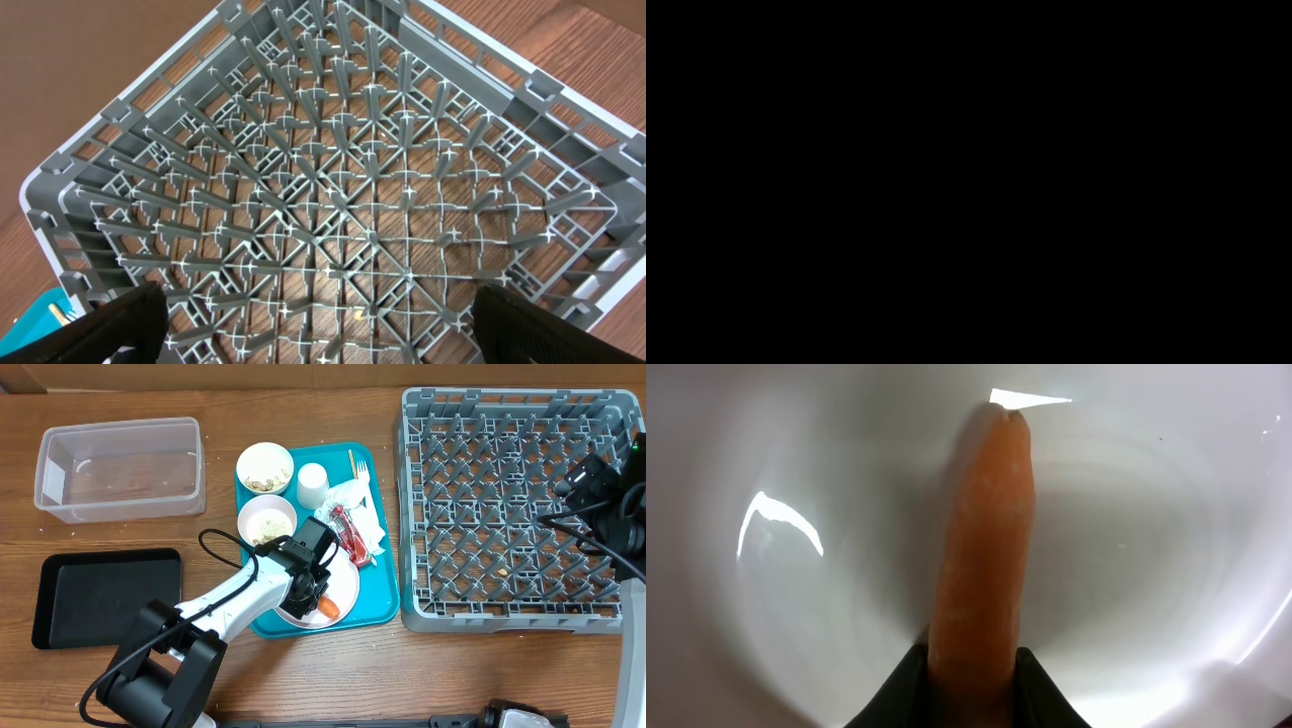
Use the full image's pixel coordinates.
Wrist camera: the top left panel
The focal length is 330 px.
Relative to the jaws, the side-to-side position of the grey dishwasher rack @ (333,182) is 15 millimetres right.
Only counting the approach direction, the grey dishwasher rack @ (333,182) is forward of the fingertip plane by 292 millimetres.
